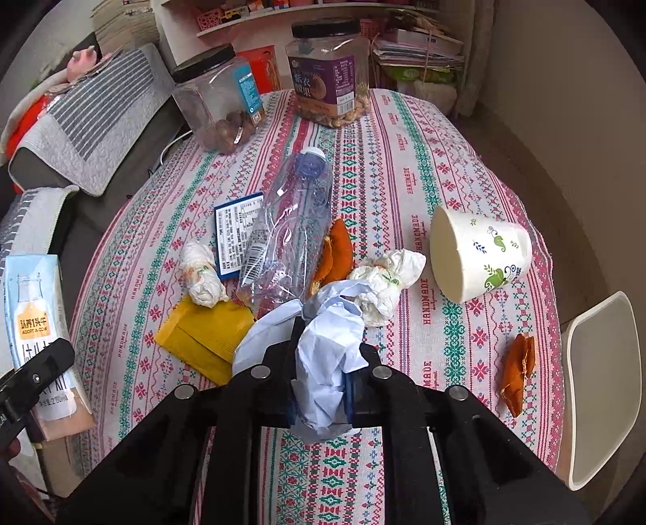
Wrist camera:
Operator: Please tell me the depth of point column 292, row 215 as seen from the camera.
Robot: 20.1 cm
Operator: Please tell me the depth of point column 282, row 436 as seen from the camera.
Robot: 16.1 cm
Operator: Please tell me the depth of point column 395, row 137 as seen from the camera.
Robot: 30.3 cm
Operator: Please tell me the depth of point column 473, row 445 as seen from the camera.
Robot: 4.4 cm
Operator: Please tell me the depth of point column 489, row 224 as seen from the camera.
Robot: 17.0 cm
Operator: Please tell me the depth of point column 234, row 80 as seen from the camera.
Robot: 25.7 cm
